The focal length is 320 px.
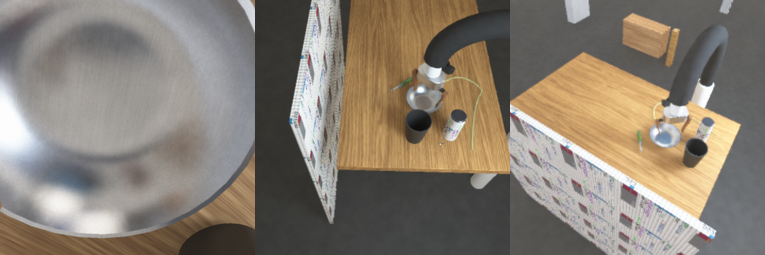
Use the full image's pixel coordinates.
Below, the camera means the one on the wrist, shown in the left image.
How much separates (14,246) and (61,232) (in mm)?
75

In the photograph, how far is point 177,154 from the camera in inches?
6.53

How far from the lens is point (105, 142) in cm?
17.1

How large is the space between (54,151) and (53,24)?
65mm

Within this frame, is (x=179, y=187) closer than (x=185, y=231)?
Yes

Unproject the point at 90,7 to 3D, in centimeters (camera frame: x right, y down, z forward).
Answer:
(-1.6, -5.1, 13.6)

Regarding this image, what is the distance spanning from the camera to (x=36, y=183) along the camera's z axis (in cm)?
16.6

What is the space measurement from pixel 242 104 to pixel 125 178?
72 mm

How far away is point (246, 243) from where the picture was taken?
0.19 meters

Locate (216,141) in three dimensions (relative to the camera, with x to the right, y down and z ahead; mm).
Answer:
(43, 7, 153)

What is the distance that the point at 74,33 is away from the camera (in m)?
0.14

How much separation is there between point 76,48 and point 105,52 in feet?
0.04

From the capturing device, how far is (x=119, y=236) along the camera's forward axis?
164 millimetres

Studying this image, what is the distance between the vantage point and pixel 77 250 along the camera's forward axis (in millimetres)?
221

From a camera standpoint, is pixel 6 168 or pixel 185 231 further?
pixel 185 231

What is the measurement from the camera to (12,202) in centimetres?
15.6

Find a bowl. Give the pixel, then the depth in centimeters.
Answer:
(112, 108), 16.1 centimeters
